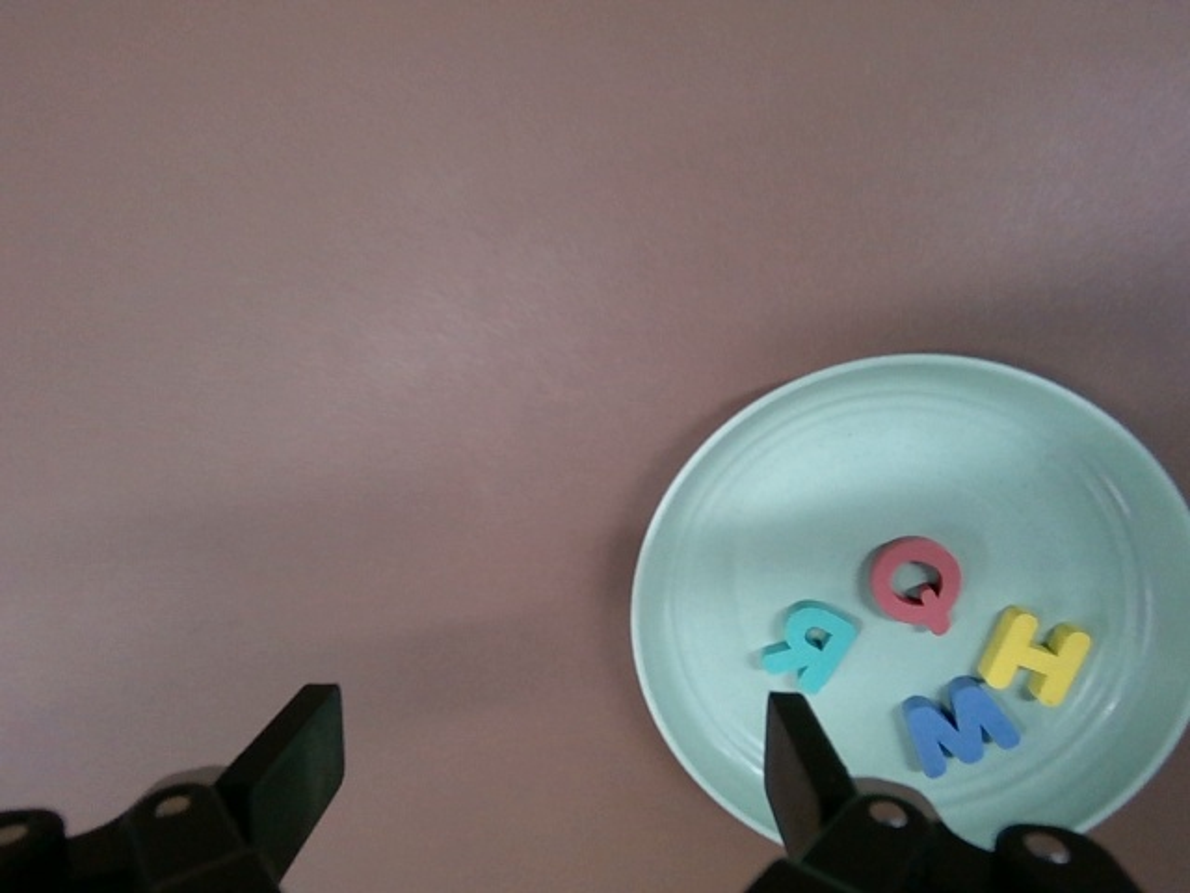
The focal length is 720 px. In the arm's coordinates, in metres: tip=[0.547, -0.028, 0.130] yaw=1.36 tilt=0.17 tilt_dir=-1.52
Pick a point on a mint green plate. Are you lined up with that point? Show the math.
Mint green plate: at (977, 456)
Spot straight below the gripper: (631, 559)
Error right in the picture: about 0.132 m
Error up in the picture: about 0.044 m
Picture right, in the arm's axes = (cos(yaw), sin(yaw)) = (cos(1.36), sin(1.36)) = (0.209, 0.978)
Picture up, in the arm's axes = (-sin(yaw), cos(yaw)) = (-0.978, 0.209)
Move = error right * picture right + error up * picture up = 0.132 * (0.209, 0.978) + 0.044 * (-0.978, 0.209) = (-0.015, 0.138) m
Target = tip + move = (0.547, -0.028) + (-0.015, 0.138) = (0.532, 0.110) m
Distance to move = sqrt((-0.015)^2 + 0.138^2) = 0.139 m
Lined up (within 0.02 m)? 0.139 >= 0.02, so no
